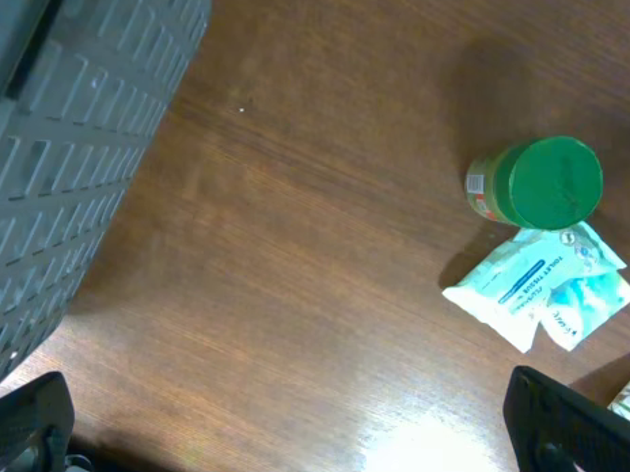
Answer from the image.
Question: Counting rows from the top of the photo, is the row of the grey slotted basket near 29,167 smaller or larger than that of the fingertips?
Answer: The row number is smaller for the grey slotted basket near 29,167.

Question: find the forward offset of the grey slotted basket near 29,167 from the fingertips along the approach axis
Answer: 10.5 centimeters from the fingertips.

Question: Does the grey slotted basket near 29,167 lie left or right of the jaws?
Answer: I'm going with left.

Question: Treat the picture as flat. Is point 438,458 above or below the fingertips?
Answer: Point 438,458 appears below the fingertips in the picture.

